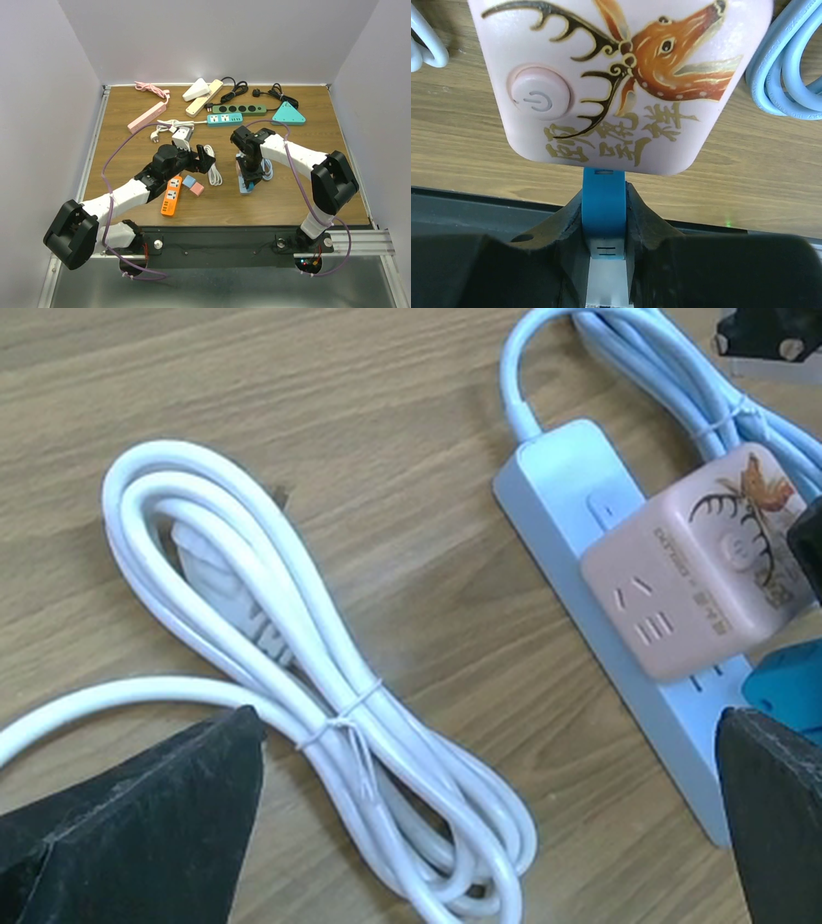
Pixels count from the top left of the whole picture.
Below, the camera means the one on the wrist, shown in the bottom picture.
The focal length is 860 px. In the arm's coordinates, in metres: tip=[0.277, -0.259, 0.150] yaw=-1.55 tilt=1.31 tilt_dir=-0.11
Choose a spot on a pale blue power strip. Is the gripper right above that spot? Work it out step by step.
Pale blue power strip: at (571, 500)
Where the gripper would land: (308, 839)
Error right in the picture ≈ 0.079 m
Error up in the picture ≈ 0.123 m
Picture right, in the arm's axes = (cos(yaw), sin(yaw)) = (cos(-1.55), sin(-1.55)) = (0.021, -1.000)
Picture up, in the arm's axes = (-sin(yaw), cos(yaw)) = (1.000, 0.021)
Move = error right × picture right + error up × picture up = 0.079 × (0.021, -1.000) + 0.123 × (1.000, 0.021) = (0.125, -0.076) m
New position = tip + move = (0.277, -0.259) + (0.125, -0.076) = (0.402, -0.335) m
Length of the move = √(0.125² + (-0.076)²) = 0.146 m
Lined up (within 0.02 m)? 0.146 ≥ 0.02, so no
